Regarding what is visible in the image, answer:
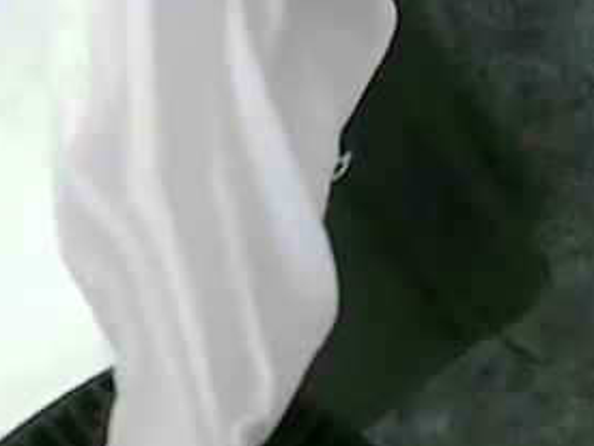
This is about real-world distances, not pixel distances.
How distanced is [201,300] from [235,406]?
13 millimetres

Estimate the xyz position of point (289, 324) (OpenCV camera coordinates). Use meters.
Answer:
(-0.001, 0.012, 0.120)

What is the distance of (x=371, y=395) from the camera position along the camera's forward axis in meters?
0.195

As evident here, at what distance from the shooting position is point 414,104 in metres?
0.187

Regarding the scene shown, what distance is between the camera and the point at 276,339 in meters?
0.119

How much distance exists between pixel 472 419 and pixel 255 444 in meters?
0.094

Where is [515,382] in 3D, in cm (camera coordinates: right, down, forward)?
(4.4, 3.2, 19.7)

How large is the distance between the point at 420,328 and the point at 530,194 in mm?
33

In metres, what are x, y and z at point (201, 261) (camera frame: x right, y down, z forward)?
(-0.011, 0.005, 0.116)

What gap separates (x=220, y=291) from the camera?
11.7cm

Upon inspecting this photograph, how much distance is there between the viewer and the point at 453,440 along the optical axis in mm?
200

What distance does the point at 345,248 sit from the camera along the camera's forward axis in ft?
0.621

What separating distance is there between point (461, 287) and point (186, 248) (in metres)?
0.090

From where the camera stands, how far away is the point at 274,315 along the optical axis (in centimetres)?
11.9

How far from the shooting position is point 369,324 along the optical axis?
192mm

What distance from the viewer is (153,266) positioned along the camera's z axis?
11.6 cm

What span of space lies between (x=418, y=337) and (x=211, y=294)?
0.280ft

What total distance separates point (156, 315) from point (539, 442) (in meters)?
0.112
